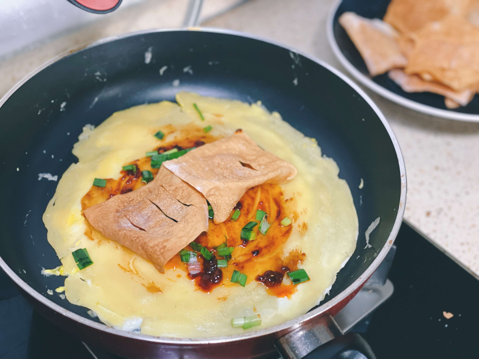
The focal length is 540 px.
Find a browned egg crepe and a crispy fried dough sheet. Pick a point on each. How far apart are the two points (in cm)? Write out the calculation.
Browned egg crepe: at (188, 226), depth ≈ 33.1 cm
Crispy fried dough sheet: at (230, 171), depth ≈ 36.1 cm
Offset across the image ≈ 4.3 cm
Depth offset = 36.1 - 33.1 = 3.0 cm
Straight-line distance = √(offset across the image² + depth offset²) = √(4.3² + 3.0²) = 5.2 cm
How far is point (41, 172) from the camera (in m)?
0.37
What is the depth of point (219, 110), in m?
0.42
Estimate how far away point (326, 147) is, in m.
0.41
